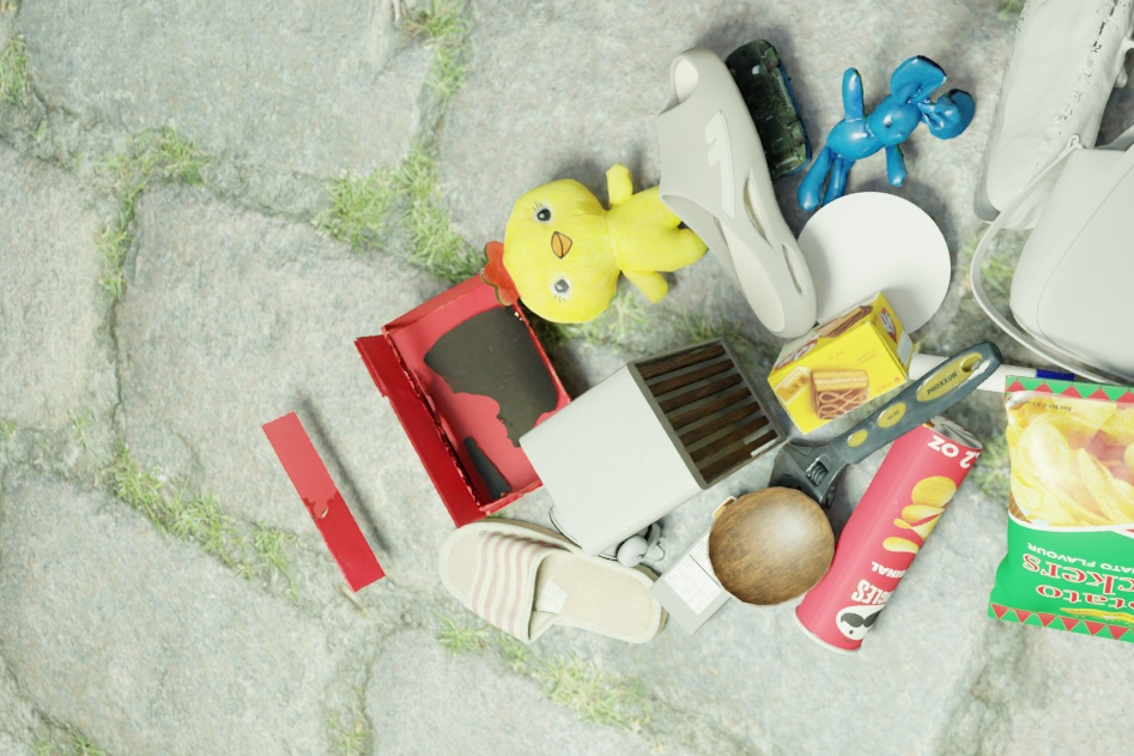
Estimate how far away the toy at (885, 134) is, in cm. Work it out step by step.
Opposite edges: (797, 198), (944, 71)
Real size parallel to the image plane ≈ 16.1 cm
Apparent size = √((944 − 797)² + (198 − 71)²) = 194 px
Focal length ≈ 1100 px
Distance from the camera = focal length × real size / apparent size = 1100 × 16.1 / 194 = 91.3 cm
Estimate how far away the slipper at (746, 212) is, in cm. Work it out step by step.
Opposite edges: (678, 54), (786, 339)
Real size parallel to the image plane ≈ 26.5 cm
Apparent size = √((786 − 678)² + (339 − 54)²) = 305 px
Distance from the camera = focal length × real size / apparent size = 1100 × 26.5 / 305 = 95.6 cm
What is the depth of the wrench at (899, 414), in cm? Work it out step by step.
Opposite edges: (801, 491), (988, 341)
Real size parallel to the image plane ≈ 20.5 cm
Apparent size = √((988 − 801)² + (491 − 341)²) = 240 px
Distance from the camera = focal length × real size / apparent size = 1100 × 20.5 / 240 = 94.0 cm
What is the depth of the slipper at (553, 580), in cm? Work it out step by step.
Opposite edges: (442, 546), (656, 635)
Real size parallel to the image plane ≈ 23.9 cm
Apparent size = √((656 − 442)² + (635 − 546)²) = 232 px
Distance from the camera = focal length × real size / apparent size = 1100 × 23.9 / 232 = 113.3 cm
